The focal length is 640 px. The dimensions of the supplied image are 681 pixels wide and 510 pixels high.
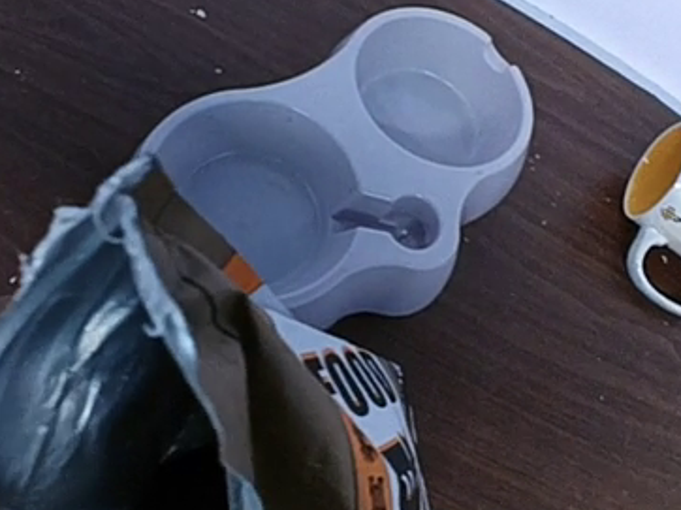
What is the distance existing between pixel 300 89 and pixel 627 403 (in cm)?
31.5

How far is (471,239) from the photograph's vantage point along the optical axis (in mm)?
435

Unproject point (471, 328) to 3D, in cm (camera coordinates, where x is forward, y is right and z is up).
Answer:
(41.3, 8.6, -4.8)

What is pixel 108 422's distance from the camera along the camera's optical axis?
10.1 centimetres

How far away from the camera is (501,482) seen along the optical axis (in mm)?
381

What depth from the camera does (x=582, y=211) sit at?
46.8 cm

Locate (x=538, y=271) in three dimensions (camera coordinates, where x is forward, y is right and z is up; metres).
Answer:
(0.440, 0.141, -0.013)

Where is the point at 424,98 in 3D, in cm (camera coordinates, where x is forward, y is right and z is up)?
(46.4, 6.3, 11.6)

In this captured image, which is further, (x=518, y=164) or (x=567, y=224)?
(x=567, y=224)

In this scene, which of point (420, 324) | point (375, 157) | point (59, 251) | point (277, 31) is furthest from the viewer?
point (277, 31)

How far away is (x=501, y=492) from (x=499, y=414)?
50mm

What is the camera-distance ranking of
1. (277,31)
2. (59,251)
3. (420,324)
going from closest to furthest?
(59,251) < (420,324) < (277,31)

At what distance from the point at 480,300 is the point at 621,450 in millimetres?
152

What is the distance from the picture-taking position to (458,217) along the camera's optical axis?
37.8cm

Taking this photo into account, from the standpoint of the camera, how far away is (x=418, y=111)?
0.460m

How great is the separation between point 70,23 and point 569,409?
447 millimetres

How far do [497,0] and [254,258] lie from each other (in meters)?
0.331

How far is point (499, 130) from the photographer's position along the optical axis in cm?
44.1

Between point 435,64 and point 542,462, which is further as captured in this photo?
point 435,64

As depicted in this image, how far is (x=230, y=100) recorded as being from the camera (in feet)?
1.202

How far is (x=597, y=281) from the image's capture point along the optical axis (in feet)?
1.479

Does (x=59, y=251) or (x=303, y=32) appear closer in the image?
(x=59, y=251)

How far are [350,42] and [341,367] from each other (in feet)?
0.968
